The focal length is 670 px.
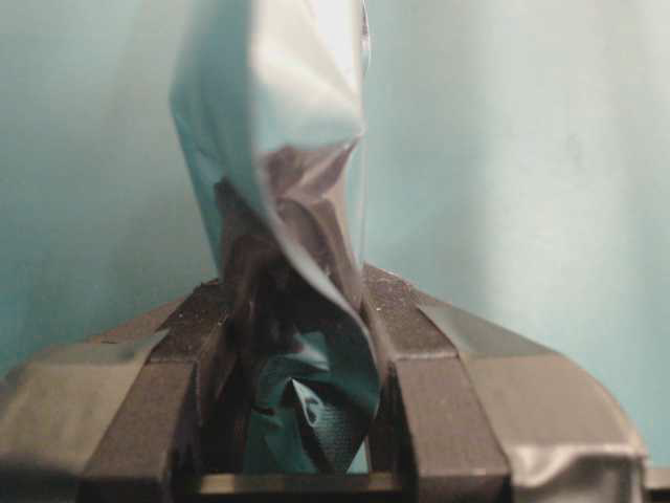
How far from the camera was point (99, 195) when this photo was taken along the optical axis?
6.36 inches

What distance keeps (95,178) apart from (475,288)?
9.7cm

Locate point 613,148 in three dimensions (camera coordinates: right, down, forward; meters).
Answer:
(0.081, -0.027, 0.184)

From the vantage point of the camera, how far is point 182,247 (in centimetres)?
15.8

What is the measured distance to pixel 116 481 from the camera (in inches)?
2.71

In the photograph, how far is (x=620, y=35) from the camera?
8.07 inches

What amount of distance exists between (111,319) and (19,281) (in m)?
0.023

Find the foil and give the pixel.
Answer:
(292, 209)

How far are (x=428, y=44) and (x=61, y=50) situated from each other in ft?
0.341

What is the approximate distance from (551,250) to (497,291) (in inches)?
0.76

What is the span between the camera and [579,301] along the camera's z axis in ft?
0.532

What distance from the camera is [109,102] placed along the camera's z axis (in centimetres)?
17.4

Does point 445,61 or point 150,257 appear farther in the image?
point 445,61

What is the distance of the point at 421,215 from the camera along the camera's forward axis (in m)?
0.169

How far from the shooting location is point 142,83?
17.8 cm

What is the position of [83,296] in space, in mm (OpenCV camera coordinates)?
(-54, 11, 150)

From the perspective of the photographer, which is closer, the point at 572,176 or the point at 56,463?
the point at 56,463
